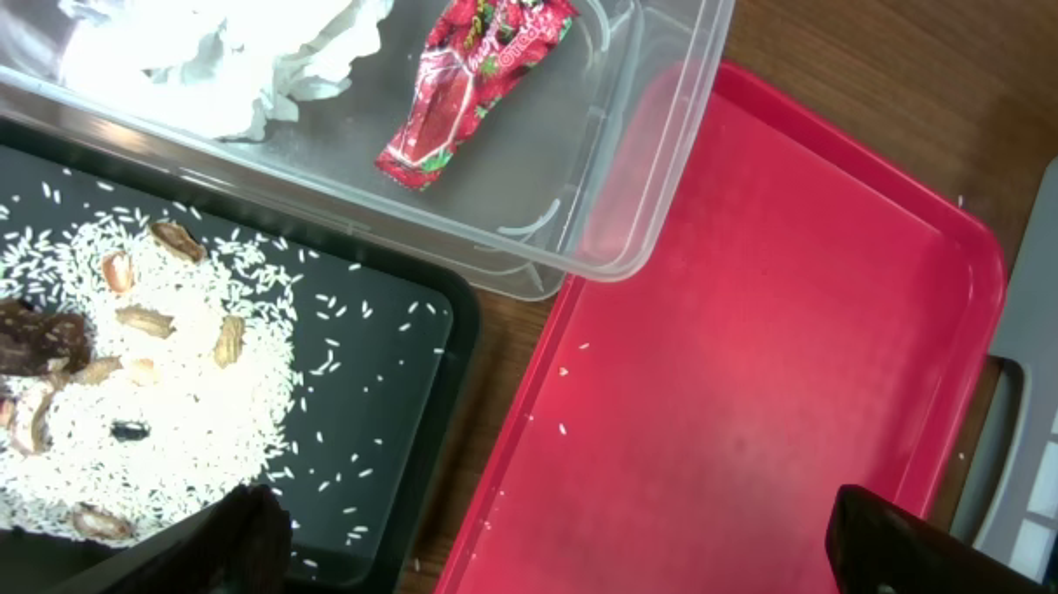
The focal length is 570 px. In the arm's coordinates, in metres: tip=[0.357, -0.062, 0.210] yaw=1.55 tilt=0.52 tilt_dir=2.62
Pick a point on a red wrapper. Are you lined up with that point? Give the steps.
Red wrapper: at (467, 87)
Spot straight below the gripper: (451, 375)
Offset right in the image ≈ 0.006 m
Offset up in the image ≈ 0.147 m
Image right, in the arm's axes = (cos(yaw), sin(yaw)) = (cos(1.55), sin(1.55)) = (0.021, 1.000)
Image up, in the arm's axes = (-sin(yaw), cos(yaw)) = (-1.000, 0.021)
Move = offset right × image right + offset up × image up = 0.006 × (0.021, 1.000) + 0.147 × (-1.000, 0.021) = (-0.147, 0.009) m
Target = tip + move = (0.357, -0.062) + (-0.147, 0.009) = (0.210, -0.053) m
Distance to move = √((-0.147)² + 0.009²) = 0.147 m
Lined up (within 0.02 m)? 0.147 ≥ 0.02, so no
